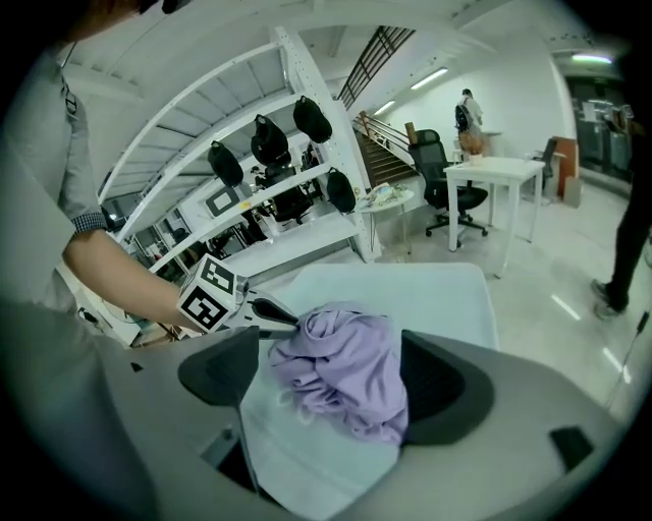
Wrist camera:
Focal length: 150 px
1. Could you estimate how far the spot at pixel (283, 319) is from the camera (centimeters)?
About 27.7 centimetres.
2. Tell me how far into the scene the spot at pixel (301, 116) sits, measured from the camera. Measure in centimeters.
About 57.4 centimetres.
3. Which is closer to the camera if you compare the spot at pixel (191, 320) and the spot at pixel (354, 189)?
The spot at pixel (191, 320).
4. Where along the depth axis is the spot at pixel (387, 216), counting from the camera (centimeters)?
About 161.8 centimetres.
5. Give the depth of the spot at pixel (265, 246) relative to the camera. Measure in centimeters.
About 130.4 centimetres.
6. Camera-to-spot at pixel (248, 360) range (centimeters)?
About 6.7 centimetres.
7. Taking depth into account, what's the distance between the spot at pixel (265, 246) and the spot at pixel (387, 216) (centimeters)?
About 131.0 centimetres.
